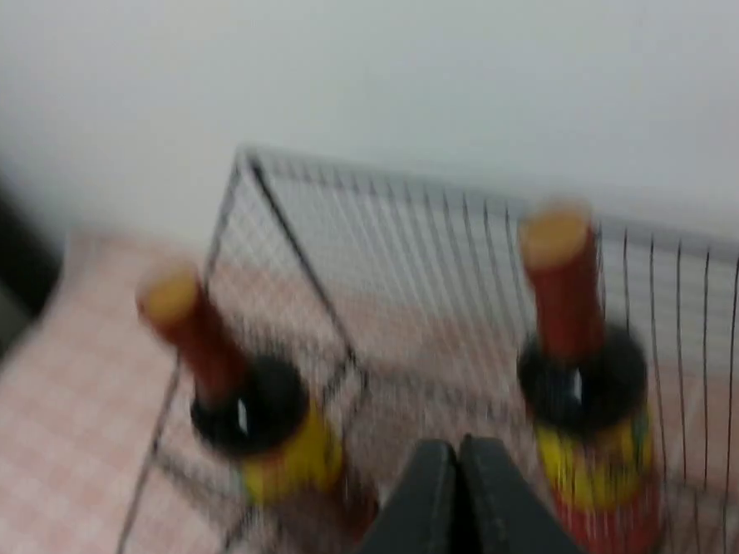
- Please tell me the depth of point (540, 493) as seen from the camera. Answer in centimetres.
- 52.6 cm
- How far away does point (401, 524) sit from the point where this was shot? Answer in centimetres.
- 8.7 cm
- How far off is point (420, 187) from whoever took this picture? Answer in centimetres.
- 57.6 cm
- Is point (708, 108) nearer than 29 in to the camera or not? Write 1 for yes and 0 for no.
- 1
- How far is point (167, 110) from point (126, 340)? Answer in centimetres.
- 27.1 cm
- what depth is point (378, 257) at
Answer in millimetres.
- 668 mm
